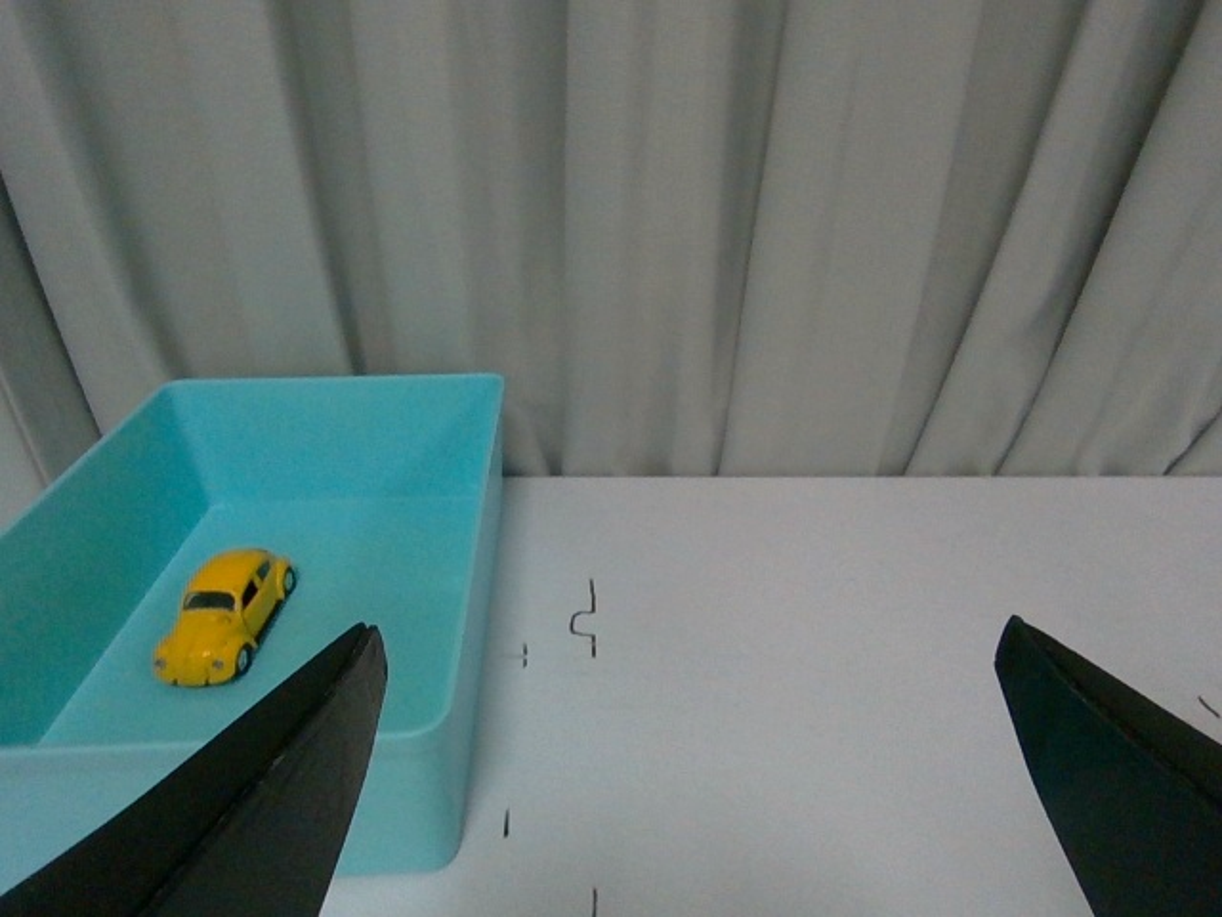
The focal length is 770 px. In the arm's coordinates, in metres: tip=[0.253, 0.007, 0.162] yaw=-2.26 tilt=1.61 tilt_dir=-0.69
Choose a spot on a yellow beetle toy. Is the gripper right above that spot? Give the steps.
Yellow beetle toy: pixel (226, 614)
Spot straight below the gripper: below the picture
Gap right in the picture ~ -0.214 m
Gap up in the picture ~ 0.252 m
Picture right, in the arm's axes = (cos(yaw), sin(yaw)) = (cos(-2.26), sin(-2.26)) = (-0.636, -0.772)
Picture up, in the arm's axes = (-sin(yaw), cos(yaw)) = (0.772, -0.636)
Move = gap right * picture right + gap up * picture up = -0.214 * (-0.636, -0.772) + 0.252 * (0.772, -0.636) = (0.331, 0.005) m
Goal = tip + move = (0.253, 0.007) + (0.331, 0.005) = (0.584, 0.012) m
Distance to move = sqrt(0.331**2 + 0.005**2) = 0.331 m
Lined up (within 0.02 m)? 0.331 >= 0.02, so no
